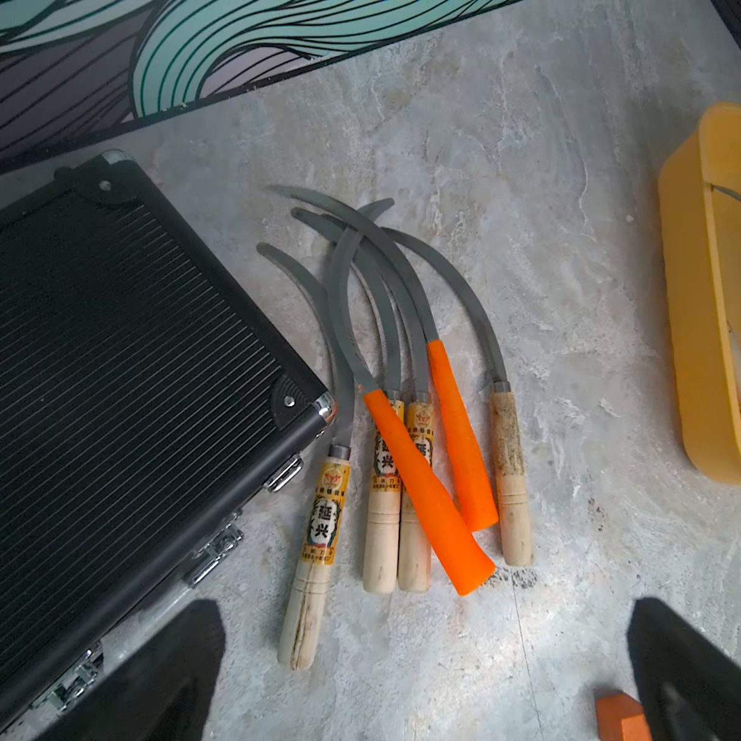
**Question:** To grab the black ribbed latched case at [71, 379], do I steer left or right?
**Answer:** Left.

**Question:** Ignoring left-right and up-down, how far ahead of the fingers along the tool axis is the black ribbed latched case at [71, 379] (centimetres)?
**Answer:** Approx. 14 cm.

